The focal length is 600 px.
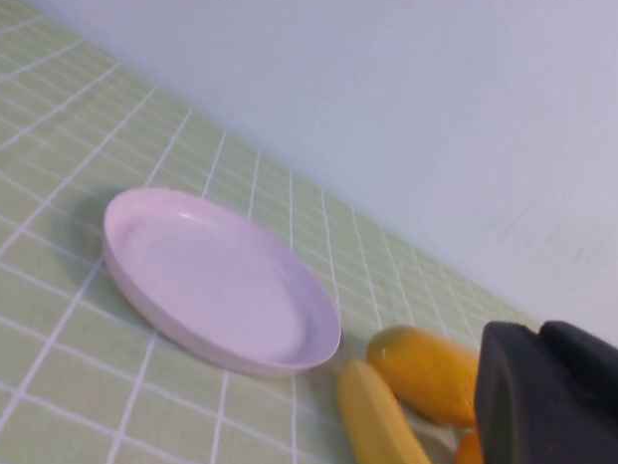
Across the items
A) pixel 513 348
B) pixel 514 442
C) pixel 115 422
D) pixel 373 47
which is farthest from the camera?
pixel 373 47

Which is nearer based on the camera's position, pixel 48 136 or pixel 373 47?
pixel 48 136

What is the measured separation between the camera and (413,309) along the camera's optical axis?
0.623 meters

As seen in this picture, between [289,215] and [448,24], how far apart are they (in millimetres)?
283

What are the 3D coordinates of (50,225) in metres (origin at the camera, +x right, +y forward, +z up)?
(-0.163, 0.380, 0.004)

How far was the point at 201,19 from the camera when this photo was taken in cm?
71.2

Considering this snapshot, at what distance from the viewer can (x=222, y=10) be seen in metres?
0.706

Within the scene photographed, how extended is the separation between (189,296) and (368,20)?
43.5cm

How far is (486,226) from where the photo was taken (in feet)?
2.591

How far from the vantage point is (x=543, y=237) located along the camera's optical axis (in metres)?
0.791

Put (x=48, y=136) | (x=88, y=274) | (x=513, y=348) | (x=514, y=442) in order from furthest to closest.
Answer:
(x=48, y=136)
(x=88, y=274)
(x=513, y=348)
(x=514, y=442)

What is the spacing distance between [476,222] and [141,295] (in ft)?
1.789

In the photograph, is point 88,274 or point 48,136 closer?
point 88,274

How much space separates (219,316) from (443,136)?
444 mm

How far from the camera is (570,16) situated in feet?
2.206

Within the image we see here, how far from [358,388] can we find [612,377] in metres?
0.304

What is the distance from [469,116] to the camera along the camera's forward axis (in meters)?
0.728

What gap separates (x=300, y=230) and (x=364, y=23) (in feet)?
0.847

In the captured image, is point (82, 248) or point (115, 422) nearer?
point (115, 422)

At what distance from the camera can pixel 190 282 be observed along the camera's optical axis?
1.361ft

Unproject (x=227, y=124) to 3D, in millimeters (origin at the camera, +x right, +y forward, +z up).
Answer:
(-103, 758, 135)

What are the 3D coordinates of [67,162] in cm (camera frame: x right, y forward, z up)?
(-18.5, 46.1, 5.3)

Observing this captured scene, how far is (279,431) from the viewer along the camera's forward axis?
1.124ft
